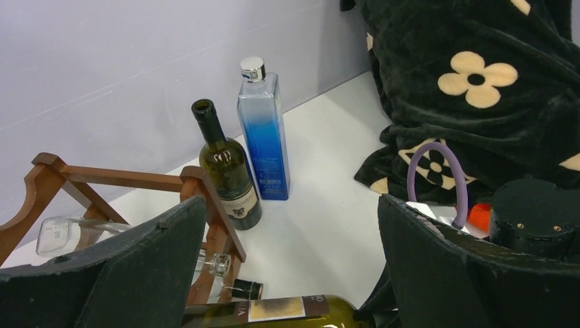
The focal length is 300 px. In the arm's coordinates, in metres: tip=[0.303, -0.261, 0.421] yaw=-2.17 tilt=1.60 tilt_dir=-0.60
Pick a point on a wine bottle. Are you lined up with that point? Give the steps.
Wine bottle: at (319, 311)
Going straight down, the gripper lands at: (305, 315)
Gap right in the picture ≈ 0.014 m
Gap up in the picture ≈ 0.005 m
Picture right, in the arm's axes = (cos(yaw), sin(yaw)) = (cos(-2.17), sin(-2.17)) = (-0.564, -0.826)
Picture up, in the arm's axes = (-sin(yaw), cos(yaw)) = (0.826, -0.564)
Move = gap right × picture right + gap up × picture up = 0.014 × (-0.564, -0.826) + 0.005 × (0.826, -0.564) = (-0.004, -0.014) m
New position = tip + move = (0.303, -0.261) + (-0.004, -0.014) = (0.299, -0.275) m
Length of the move = √((-0.004)² + (-0.014)²) = 0.015 m
Lined up (within 0.02 m)? 0.015 < 0.02, so yes
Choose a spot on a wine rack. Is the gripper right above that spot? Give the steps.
Wine rack: at (53, 175)
Going straight down, the gripper lands at: (305, 315)
Gap right in the picture ≈ -0.322 m
Gap up in the picture ≈ 0.159 m
Picture right, in the arm's axes = (cos(yaw), sin(yaw)) = (cos(-2.17), sin(-2.17)) = (-0.564, -0.826)
Picture up, in the arm's axes = (-sin(yaw), cos(yaw)) = (0.826, -0.564)
Move = gap right × picture right + gap up × picture up = -0.322 × (-0.564, -0.826) + 0.159 × (0.826, -0.564) = (0.313, 0.176) m
New position = tip + move = (0.303, -0.261) + (0.313, 0.176) = (0.616, -0.085) m
Length of the move = √(0.313² + 0.176²) = 0.359 m
Lined up (within 0.02 m)? 0.359 ≥ 0.02, so no
